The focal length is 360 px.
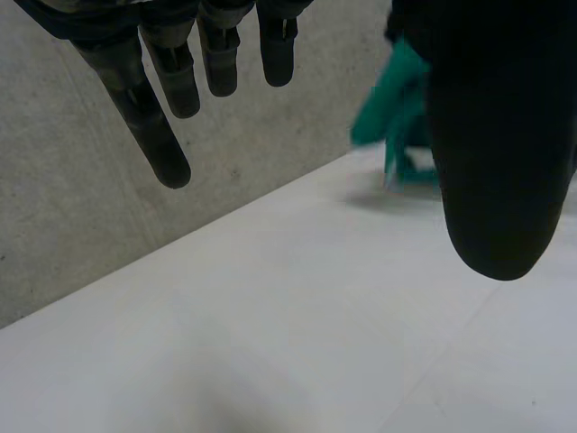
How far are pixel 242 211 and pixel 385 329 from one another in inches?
18.88

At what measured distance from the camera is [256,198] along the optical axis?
80.5cm

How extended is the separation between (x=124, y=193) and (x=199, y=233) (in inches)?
6.09

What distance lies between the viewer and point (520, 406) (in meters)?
0.23

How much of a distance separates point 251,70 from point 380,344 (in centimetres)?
63.2

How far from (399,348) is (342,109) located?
749 millimetres

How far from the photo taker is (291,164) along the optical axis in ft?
2.81

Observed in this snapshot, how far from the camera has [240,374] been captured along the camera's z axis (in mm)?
321

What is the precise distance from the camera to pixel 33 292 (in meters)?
0.56

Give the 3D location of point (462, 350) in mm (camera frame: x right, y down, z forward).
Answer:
(140, 106, 283)

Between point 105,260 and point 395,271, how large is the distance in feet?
1.64

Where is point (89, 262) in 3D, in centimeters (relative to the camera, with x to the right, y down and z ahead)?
(-34.6, 7.4, 61.0)

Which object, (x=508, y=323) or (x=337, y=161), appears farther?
(x=337, y=161)

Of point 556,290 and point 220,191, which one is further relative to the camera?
point 220,191

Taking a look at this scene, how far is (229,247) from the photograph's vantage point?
59.4cm

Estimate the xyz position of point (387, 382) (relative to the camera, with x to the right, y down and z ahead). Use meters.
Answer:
(0.076, 0.127, 0.274)

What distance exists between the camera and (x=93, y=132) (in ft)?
1.92

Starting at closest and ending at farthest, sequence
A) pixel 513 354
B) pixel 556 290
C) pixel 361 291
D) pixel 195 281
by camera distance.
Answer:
pixel 513 354 < pixel 556 290 < pixel 361 291 < pixel 195 281

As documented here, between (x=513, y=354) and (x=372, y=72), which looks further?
(x=372, y=72)

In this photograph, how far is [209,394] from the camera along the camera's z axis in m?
0.31

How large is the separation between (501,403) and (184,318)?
1.090 ft

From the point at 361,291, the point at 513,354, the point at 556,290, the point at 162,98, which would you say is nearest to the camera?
the point at 513,354

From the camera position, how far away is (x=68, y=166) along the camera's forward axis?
569 millimetres
